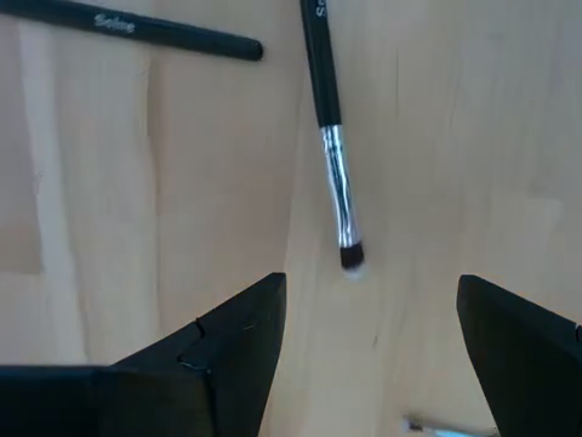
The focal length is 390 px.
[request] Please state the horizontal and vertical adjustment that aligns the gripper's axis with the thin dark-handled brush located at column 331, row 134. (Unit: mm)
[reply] left by 11 mm; up by 39 mm
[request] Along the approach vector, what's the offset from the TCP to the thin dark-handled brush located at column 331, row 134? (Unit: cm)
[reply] 3.5 cm
